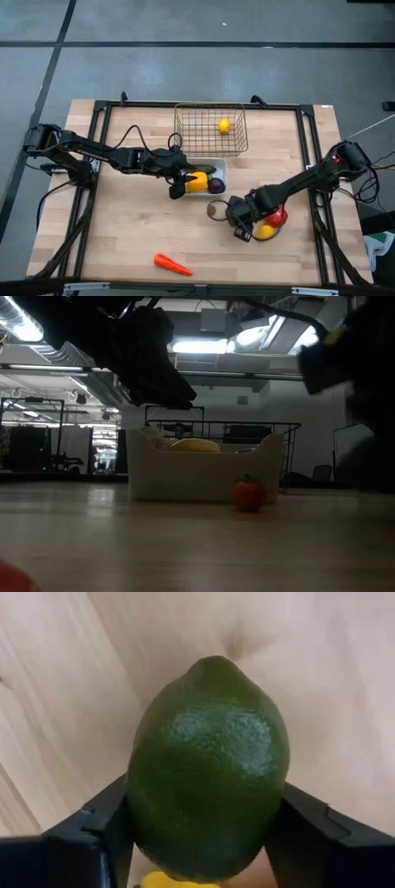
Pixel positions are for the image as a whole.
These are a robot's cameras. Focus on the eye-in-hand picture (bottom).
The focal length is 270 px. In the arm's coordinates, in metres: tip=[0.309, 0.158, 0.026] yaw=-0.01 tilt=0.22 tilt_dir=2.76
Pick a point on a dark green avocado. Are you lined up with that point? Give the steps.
Dark green avocado: pixel (207, 770)
Going straight down, the gripper lands at: (198, 786)
Error right in the picture ≈ 0.006 m
Error up in the picture ≈ 0.022 m
Picture right, in the arm's axes = (cos(yaw), sin(yaw)) = (cos(-0.01), sin(-0.01)) = (1.000, -0.010)
Picture up, in the arm's axes = (-sin(yaw), cos(yaw)) = (0.010, 1.000)
Move = error right × picture right + error up × picture up = 0.006 × (1.000, -0.010) + 0.022 × (0.010, 1.000) = (0.006, 0.022) m
New position = tip + move = (0.309, 0.158) + (0.006, 0.022) = (0.315, 0.180) m
Length of the move = √(0.006² + 0.022²) = 0.023 m
Lined up (within 0.02 m)? 0.023 ≥ 0.02, so no
